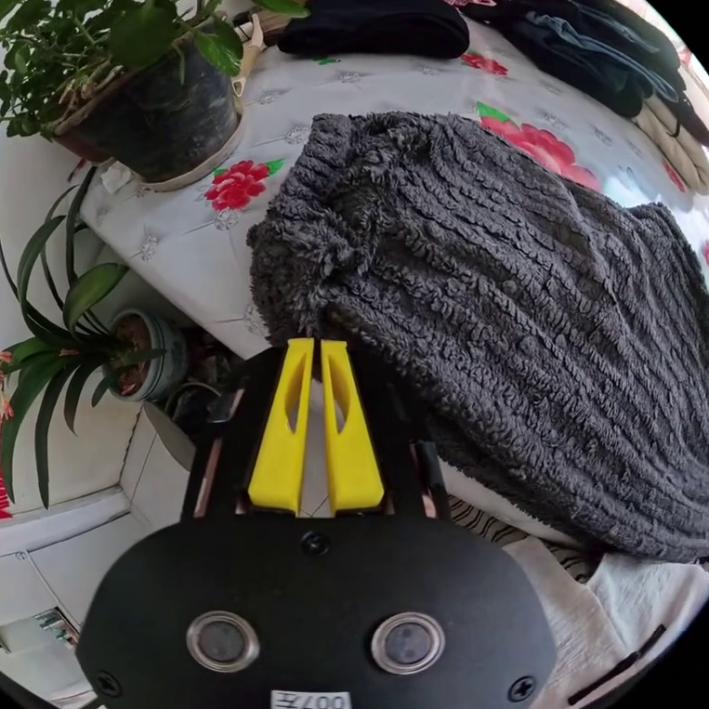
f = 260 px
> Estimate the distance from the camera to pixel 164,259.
20.8 cm
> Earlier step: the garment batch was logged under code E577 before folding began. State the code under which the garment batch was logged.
Code E577
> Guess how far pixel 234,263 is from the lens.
19.7 cm
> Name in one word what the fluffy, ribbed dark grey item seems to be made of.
Fabric
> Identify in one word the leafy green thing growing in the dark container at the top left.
Plant
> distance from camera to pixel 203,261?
20.2 cm
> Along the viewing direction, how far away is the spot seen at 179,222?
20.8 cm
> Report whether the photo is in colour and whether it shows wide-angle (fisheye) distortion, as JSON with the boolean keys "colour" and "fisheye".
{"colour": true, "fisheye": true}
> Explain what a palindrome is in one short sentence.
A palindrome is a word or phrase that reads the same forwards and backwards.
